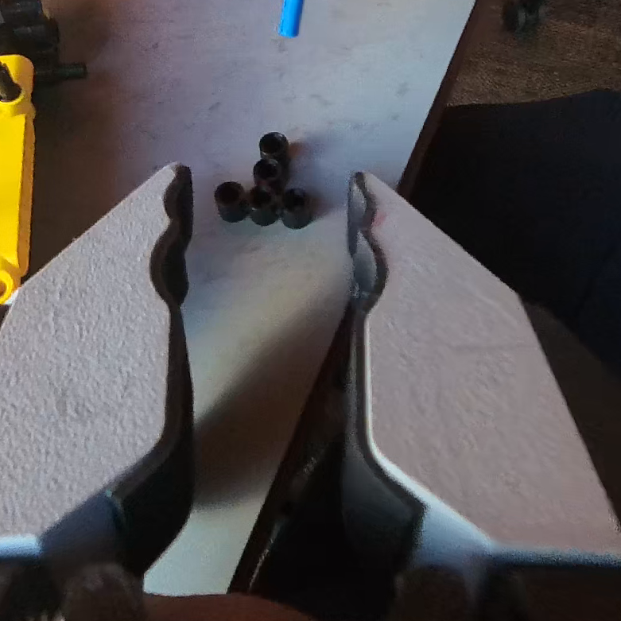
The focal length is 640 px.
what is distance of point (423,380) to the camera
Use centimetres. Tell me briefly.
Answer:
From the viewpoint of this photo, point (423,380) is 8.4 centimetres away.
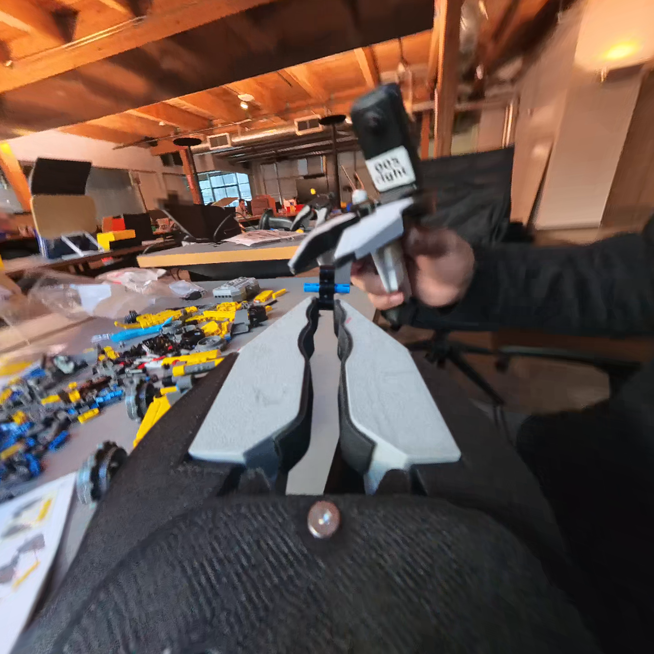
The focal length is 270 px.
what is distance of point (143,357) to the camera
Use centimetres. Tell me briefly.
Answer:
From the viewpoint of this photo, point (143,357) is 36.6 centimetres away.
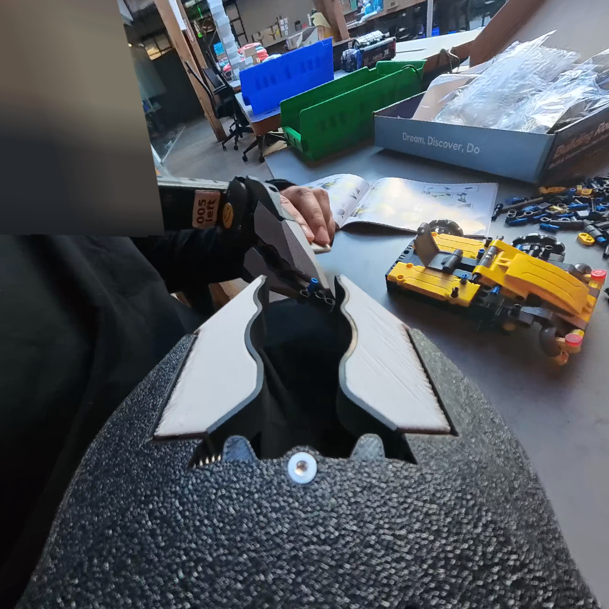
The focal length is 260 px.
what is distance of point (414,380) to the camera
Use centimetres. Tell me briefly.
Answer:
From the viewpoint of this photo, point (414,380) is 7.6 centimetres away.
